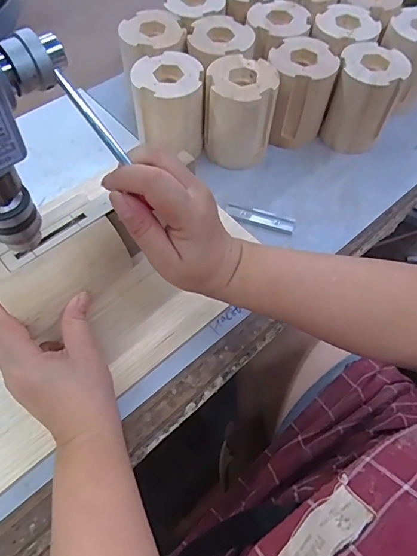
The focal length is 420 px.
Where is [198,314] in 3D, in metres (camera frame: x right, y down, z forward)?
(-0.009, 0.032, 0.379)

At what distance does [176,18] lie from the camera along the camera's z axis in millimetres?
509

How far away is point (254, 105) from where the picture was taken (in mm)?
446

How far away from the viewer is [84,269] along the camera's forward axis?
0.326 metres

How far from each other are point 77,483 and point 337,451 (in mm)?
258

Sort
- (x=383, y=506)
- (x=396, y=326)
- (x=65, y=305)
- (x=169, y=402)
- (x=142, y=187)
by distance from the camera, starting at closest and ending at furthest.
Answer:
(x=383, y=506), (x=142, y=187), (x=396, y=326), (x=65, y=305), (x=169, y=402)

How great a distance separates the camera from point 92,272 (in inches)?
13.03

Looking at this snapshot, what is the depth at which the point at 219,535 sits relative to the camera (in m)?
0.336

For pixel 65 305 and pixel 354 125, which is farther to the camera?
pixel 354 125

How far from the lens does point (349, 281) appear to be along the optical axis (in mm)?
298

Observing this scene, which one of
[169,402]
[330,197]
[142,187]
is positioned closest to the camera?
[142,187]

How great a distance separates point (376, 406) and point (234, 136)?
0.331 m

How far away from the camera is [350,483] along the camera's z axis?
23.1 centimetres

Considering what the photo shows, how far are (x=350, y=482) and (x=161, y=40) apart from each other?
481 mm

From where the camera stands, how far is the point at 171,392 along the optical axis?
404mm

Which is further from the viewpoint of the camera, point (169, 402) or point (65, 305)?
point (169, 402)

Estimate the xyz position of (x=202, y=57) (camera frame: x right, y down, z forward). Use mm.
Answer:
(-7, -247, 475)

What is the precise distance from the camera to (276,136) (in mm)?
528

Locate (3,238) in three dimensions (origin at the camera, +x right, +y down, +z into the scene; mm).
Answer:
(-135, -26, 281)

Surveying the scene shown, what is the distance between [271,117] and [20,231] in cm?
32.3

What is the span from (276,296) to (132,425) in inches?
7.40

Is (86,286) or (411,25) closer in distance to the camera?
(86,286)

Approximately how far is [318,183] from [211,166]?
13.2 centimetres
